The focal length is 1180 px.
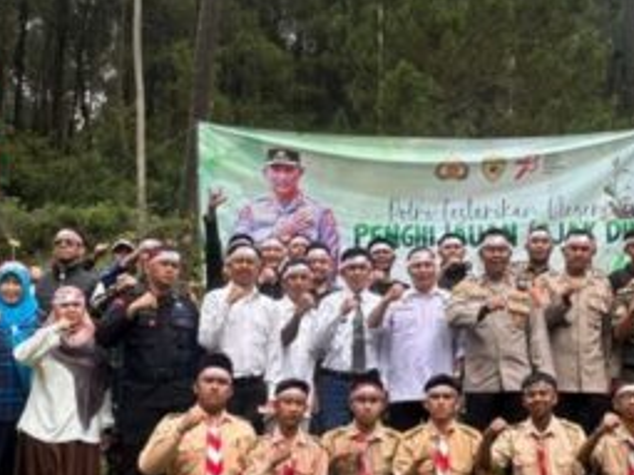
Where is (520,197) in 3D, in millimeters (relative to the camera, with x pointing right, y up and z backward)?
(1473, 288, -8443)

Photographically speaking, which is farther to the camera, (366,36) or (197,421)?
(366,36)

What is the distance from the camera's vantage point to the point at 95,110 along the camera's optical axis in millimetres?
33781

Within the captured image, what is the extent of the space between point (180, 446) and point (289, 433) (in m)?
0.51

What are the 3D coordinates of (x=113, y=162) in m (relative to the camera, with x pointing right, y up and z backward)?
(-4.55, 1.69, -27.70)

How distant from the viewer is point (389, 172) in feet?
27.7

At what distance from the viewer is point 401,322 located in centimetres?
640

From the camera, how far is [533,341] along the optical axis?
20.2 ft

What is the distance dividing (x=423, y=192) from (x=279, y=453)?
327 centimetres

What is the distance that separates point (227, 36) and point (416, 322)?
22370mm

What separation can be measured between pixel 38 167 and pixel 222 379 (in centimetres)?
2246

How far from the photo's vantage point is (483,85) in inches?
723

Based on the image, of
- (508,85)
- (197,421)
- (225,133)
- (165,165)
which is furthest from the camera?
(165,165)

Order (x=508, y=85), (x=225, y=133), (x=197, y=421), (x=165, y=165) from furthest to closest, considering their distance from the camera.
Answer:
(x=165, y=165) > (x=508, y=85) > (x=225, y=133) > (x=197, y=421)

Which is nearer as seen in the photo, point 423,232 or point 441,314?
point 441,314

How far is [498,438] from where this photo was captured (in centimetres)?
576

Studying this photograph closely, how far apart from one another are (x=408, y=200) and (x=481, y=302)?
239cm

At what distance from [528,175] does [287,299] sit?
2.70 metres

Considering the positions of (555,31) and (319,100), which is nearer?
(555,31)

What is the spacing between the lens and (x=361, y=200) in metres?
8.43

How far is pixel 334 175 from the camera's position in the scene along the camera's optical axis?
27.6 ft

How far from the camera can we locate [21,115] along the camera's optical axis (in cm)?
3353

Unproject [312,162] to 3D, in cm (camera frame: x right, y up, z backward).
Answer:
(-2, 53, -842)
